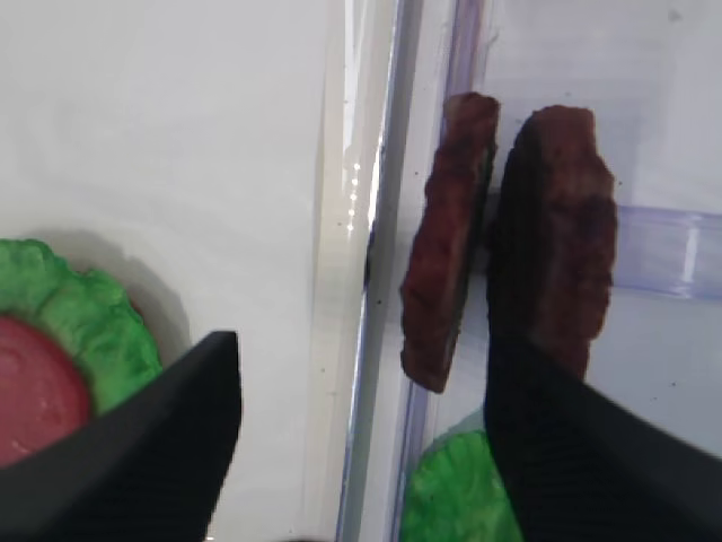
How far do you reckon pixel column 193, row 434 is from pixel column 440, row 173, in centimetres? ~8.3 centimetres
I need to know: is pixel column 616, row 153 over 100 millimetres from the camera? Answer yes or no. yes
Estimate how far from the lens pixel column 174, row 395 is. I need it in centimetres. ~8.9 centimetres
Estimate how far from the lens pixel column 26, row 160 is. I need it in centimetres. ~23.3 centimetres
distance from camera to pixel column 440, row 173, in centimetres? ~13.8 centimetres
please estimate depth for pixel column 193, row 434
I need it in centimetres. ~9.3 centimetres
